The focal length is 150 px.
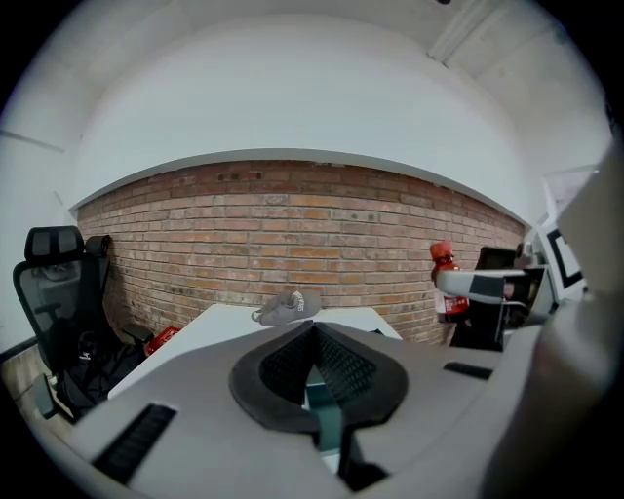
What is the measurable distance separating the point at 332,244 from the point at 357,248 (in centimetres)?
11.8

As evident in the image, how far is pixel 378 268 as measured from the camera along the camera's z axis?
68.7cm

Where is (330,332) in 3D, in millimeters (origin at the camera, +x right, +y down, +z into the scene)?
(12, 55, 89)

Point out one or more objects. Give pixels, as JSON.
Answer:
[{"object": "black office chair", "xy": [55, 284]}, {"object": "green box", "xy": [319, 402]}]

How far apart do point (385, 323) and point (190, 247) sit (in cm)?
99.4

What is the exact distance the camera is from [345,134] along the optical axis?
1.615ft

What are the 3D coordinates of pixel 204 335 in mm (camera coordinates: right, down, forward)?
(-379, 304, 404)

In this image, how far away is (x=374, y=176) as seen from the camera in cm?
64.9

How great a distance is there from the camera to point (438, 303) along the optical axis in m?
0.15

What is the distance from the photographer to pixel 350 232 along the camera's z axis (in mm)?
665

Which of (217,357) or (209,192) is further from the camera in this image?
(209,192)

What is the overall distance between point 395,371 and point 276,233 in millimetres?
645

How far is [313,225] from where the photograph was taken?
65.4 cm

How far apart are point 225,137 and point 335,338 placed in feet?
2.43

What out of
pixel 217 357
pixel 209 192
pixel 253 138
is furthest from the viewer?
pixel 209 192

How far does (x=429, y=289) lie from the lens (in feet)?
2.36

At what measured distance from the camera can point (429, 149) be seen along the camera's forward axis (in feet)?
1.69

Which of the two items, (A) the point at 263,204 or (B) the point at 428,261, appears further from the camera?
(B) the point at 428,261
